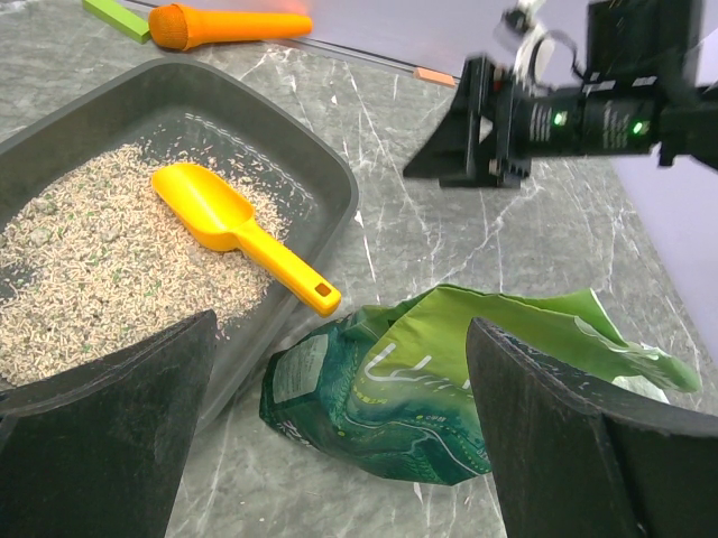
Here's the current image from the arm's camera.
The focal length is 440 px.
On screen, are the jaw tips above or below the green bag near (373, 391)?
Above.
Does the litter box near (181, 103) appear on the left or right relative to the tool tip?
left
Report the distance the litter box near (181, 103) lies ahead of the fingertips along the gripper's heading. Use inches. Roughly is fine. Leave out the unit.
15
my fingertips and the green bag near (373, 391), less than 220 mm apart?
Yes.
